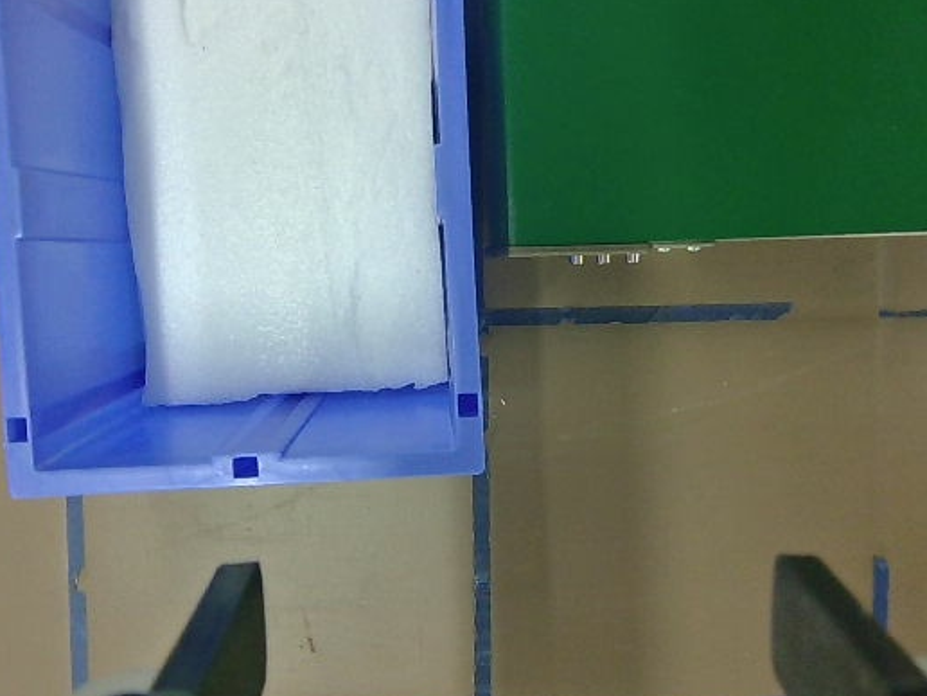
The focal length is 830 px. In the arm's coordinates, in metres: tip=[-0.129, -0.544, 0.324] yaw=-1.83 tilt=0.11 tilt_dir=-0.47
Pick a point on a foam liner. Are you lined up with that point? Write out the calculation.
Foam liner: at (281, 151)
Spot straight below the gripper: (470, 415)
Error right in the image ≈ -0.095 m
Error up in the image ≈ 0.128 m
Image right, in the arm's axes = (cos(yaw), sin(yaw)) = (cos(-1.83), sin(-1.83)) = (-0.256, -0.967)
Image up, in the arm's axes = (-sin(yaw), cos(yaw)) = (0.967, -0.256)
Move = error right * image right + error up * image up = -0.095 * (-0.256, -0.967) + 0.128 * (0.967, -0.256) = (0.148, 0.059) m
Target = tip + move = (-0.129, -0.544) + (0.148, 0.059) = (0.019, -0.485) m
Length of the move = sqrt(0.148^2 + 0.059^2) = 0.159 m
Lined up (within 0.02 m)? 0.159 >= 0.02, so no
